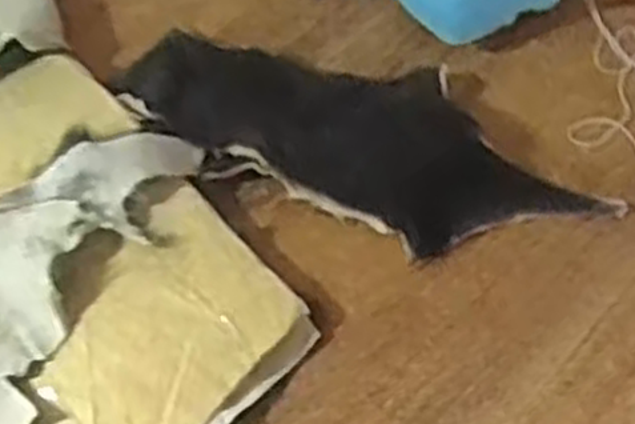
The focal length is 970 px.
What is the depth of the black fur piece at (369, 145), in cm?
51.2
